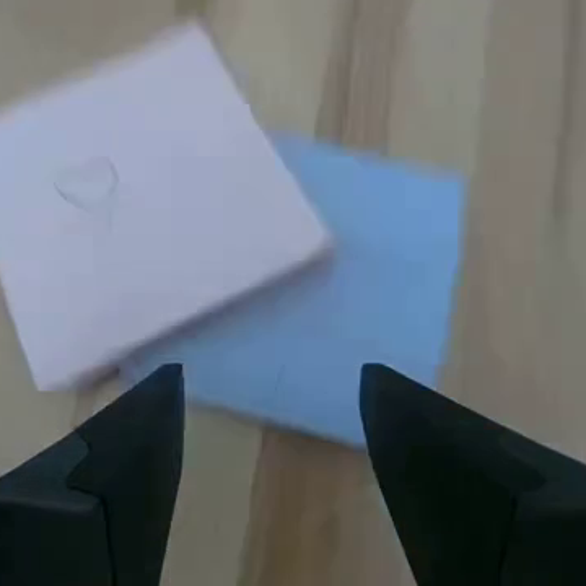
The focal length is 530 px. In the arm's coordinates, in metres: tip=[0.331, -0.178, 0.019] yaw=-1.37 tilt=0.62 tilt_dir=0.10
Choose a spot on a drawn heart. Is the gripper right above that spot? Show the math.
Drawn heart: pixel (87, 179)
Spot straight below the gripper: (260, 399)
Offset right in the image ≈ -0.045 m
Offset up in the image ≈ 0.055 m
Image right, in the arm's axes = (cos(yaw), sin(yaw)) = (cos(-1.37), sin(-1.37)) = (0.199, -0.980)
Image up, in the arm's axes = (-sin(yaw), cos(yaw)) = (0.980, 0.199)
Move = offset right · image right + offset up · image up = -0.045 · (0.199, -0.980) + 0.055 · (0.980, 0.199) = (0.045, 0.055) m
New position = tip + move = (0.331, -0.178) + (0.045, 0.055) = (0.376, -0.123) m
Length of the move = √(0.045² + 0.055²) = 0.071 m
Lined up (within 0.02 m)? 0.071 ≥ 0.02, so no
